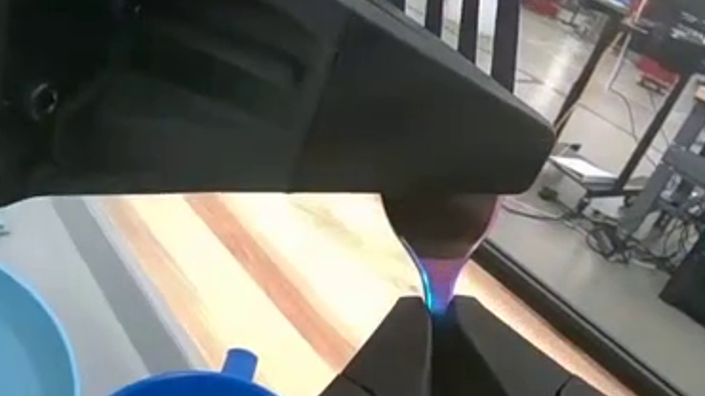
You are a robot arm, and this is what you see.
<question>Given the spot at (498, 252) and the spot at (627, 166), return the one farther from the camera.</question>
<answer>spot at (627, 166)</answer>
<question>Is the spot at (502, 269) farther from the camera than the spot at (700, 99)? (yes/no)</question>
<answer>No</answer>
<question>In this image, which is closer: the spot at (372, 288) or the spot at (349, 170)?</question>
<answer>spot at (349, 170)</answer>
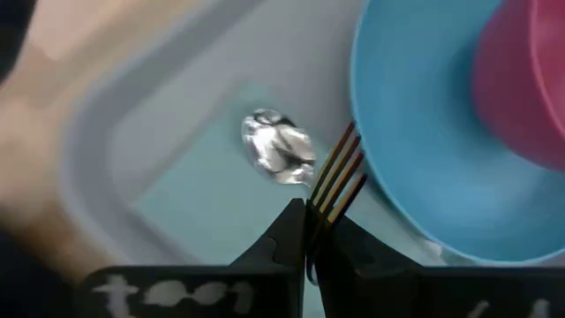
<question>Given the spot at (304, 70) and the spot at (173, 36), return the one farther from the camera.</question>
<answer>spot at (304, 70)</answer>
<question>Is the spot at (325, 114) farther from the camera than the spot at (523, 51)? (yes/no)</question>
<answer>Yes</answer>
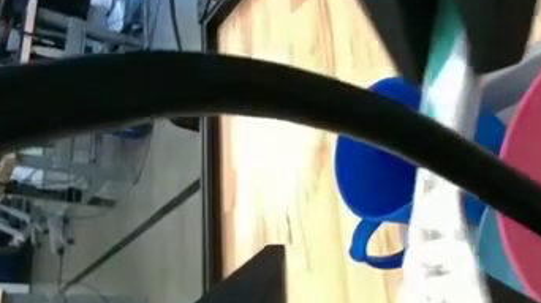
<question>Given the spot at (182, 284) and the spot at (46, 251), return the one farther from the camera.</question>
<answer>spot at (46, 251)</answer>
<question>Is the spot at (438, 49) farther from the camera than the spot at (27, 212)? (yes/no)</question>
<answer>No</answer>
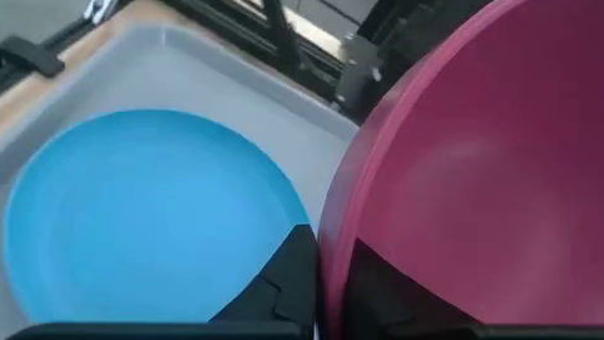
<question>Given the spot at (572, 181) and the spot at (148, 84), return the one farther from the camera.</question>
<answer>spot at (148, 84)</answer>
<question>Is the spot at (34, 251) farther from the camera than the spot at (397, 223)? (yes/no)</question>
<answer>Yes</answer>
